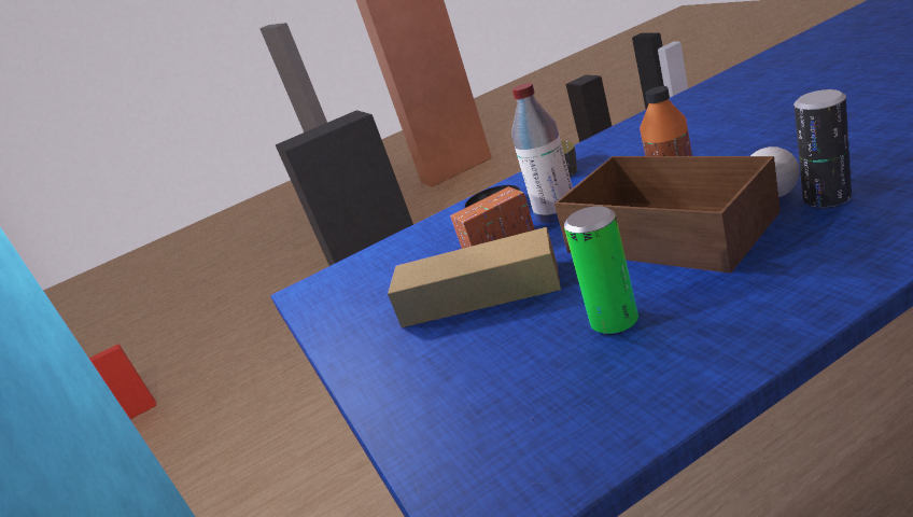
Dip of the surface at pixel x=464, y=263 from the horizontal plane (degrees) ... 0
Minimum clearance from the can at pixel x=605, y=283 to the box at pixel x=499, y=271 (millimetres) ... 83
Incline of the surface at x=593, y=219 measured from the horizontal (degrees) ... 1
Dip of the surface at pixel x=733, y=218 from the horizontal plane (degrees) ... 90
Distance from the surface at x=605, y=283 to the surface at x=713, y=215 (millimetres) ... 153
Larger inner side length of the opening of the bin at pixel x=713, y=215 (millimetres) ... 220
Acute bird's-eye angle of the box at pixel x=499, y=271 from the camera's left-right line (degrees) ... 3
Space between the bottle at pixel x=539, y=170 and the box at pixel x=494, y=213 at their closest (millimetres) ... 25
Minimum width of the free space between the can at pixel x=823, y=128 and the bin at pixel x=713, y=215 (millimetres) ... 29
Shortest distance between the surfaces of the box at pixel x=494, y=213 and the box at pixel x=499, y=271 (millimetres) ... 48
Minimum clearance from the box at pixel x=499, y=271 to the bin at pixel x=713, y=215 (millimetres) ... 24
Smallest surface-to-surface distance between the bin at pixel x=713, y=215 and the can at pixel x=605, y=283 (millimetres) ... 97
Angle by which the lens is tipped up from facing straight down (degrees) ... 65
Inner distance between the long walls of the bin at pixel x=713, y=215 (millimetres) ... 140
